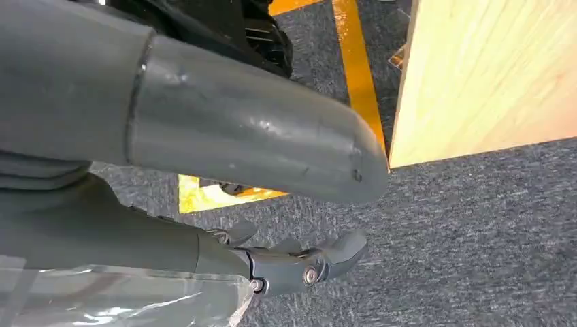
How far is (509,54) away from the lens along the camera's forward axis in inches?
11.62

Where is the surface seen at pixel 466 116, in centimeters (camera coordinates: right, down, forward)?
(26.4, -7.3, 43.4)

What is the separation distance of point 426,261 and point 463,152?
9.39 inches

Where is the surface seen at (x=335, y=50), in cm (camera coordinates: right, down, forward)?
(12.5, -30.7, 78.5)

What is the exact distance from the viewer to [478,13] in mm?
238

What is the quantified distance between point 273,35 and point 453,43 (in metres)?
0.173

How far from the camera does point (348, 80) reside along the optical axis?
2.467 ft

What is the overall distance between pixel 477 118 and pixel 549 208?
293 mm

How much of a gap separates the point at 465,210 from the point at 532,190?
13.2cm

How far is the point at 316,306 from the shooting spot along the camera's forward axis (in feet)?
2.063

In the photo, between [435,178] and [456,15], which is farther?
[435,178]

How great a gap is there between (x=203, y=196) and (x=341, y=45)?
1.775ft

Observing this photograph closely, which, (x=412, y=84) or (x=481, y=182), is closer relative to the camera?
(x=412, y=84)

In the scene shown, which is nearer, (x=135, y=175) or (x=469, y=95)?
(x=469, y=95)

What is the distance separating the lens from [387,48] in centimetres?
75.0

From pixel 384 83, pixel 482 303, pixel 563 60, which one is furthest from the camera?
pixel 384 83

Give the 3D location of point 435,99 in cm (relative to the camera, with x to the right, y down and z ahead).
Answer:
(18.7, -8.4, 37.4)

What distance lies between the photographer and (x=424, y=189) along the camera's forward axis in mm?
633

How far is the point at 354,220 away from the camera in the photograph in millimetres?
655

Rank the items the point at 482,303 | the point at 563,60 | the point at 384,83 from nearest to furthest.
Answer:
the point at 563,60 → the point at 482,303 → the point at 384,83

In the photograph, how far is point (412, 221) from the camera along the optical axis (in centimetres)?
62.2

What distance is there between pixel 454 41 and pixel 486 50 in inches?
1.79

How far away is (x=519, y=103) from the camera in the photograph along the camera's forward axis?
0.409m
